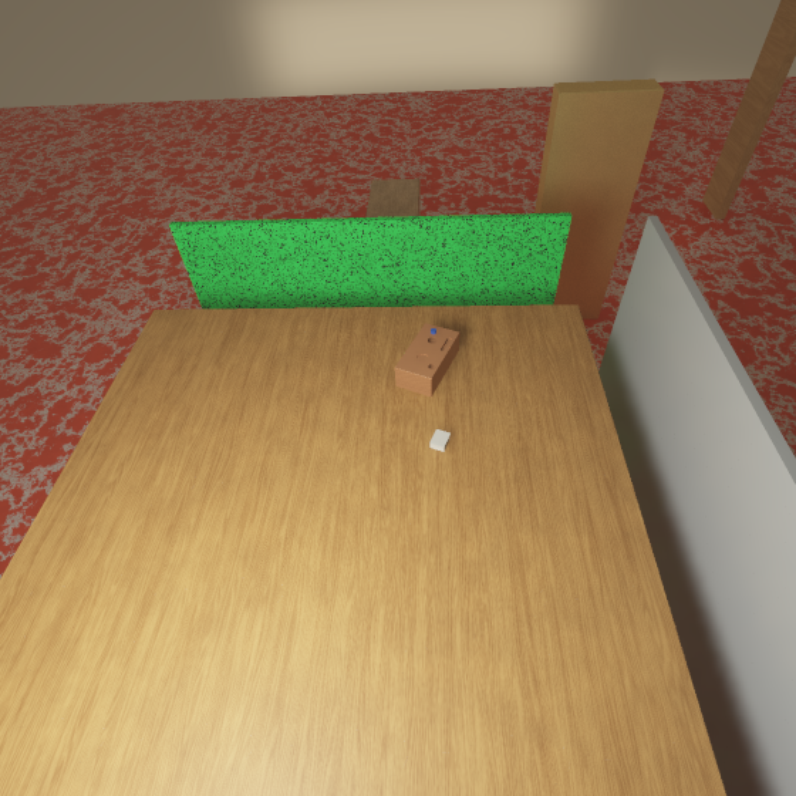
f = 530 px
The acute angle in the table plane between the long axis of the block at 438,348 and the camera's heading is 29°.
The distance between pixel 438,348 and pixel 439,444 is 24.8 cm.
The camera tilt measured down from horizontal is 47°.
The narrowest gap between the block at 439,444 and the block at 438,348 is 10.7 cm.
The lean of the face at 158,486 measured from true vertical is 90°.
